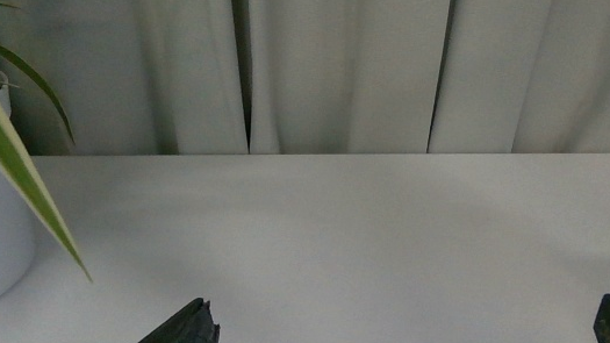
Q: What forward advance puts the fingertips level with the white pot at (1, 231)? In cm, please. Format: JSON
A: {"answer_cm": 19.7}
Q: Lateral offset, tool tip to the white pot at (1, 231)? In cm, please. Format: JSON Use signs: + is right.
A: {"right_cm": -25.7}
